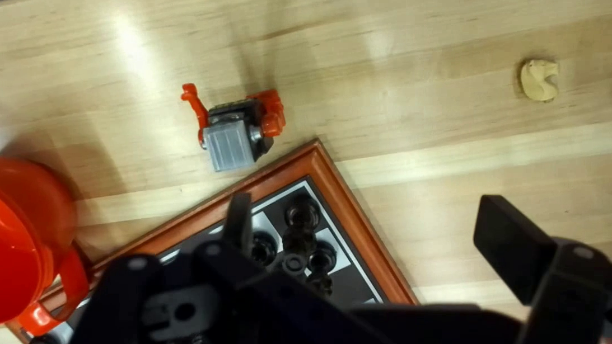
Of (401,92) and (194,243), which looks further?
(194,243)

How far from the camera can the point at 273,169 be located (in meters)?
0.34

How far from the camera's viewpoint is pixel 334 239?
0.35 metres

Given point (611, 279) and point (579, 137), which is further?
point (579, 137)

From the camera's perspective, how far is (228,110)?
0.872 feet

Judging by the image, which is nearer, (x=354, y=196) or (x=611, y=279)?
(x=611, y=279)

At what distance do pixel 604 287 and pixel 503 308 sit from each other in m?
0.32

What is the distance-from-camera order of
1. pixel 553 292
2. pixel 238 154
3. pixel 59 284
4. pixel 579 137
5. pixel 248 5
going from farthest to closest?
pixel 59 284 > pixel 579 137 > pixel 248 5 > pixel 238 154 > pixel 553 292

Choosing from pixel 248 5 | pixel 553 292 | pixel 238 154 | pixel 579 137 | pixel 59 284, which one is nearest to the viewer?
pixel 553 292

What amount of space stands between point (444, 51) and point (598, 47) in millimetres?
108

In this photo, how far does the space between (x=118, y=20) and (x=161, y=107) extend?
0.07 m

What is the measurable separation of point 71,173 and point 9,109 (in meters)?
0.07

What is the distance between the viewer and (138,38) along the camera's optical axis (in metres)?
0.32

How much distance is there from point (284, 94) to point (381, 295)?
19.6cm

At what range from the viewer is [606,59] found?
0.31 meters

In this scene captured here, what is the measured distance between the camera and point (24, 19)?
0.32 m

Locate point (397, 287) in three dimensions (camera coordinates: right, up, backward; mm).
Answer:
(81, -102, -368)

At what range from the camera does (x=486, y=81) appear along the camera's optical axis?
316mm

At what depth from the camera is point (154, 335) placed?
0.340 ft

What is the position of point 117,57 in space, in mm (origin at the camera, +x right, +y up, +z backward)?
(-152, 92, -324)

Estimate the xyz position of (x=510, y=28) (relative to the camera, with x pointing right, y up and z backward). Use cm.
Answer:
(14.9, 10.5, -30.3)

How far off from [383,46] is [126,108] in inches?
8.45

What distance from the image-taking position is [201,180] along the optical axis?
1.172 feet
